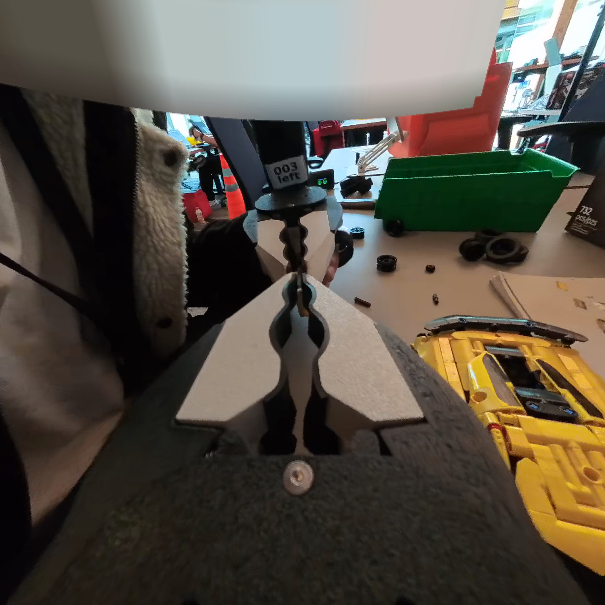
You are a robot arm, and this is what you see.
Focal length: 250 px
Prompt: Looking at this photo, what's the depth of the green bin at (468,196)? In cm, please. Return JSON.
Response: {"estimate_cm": 44.0}

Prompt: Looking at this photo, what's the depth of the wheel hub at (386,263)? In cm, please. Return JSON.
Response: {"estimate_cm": 39.2}

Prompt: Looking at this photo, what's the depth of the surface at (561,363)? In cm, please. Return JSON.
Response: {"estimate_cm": 18.3}

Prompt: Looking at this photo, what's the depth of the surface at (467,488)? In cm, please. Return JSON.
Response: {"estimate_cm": 5.1}

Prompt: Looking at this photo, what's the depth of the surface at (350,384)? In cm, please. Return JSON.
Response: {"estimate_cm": 7.3}

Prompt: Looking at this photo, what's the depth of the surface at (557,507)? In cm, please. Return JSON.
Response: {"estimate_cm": 10.9}

